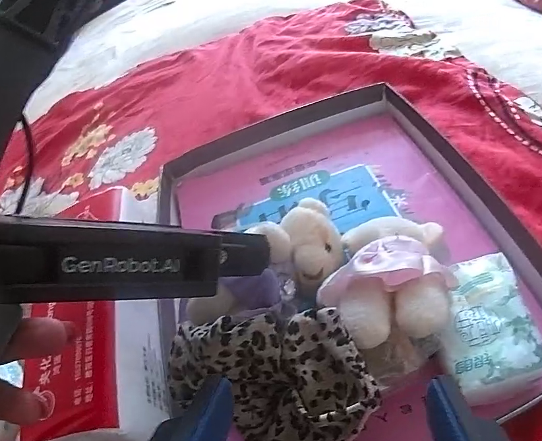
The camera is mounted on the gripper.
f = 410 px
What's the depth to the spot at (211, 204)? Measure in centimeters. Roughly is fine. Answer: 35 centimeters.
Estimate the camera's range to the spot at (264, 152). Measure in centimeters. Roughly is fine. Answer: 38 centimeters.
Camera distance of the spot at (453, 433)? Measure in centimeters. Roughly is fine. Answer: 8 centimeters.
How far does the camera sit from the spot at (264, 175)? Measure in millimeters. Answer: 358 millimeters.
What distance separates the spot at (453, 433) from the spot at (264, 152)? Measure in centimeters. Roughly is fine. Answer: 32 centimeters.
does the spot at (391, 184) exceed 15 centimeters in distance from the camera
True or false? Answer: True.
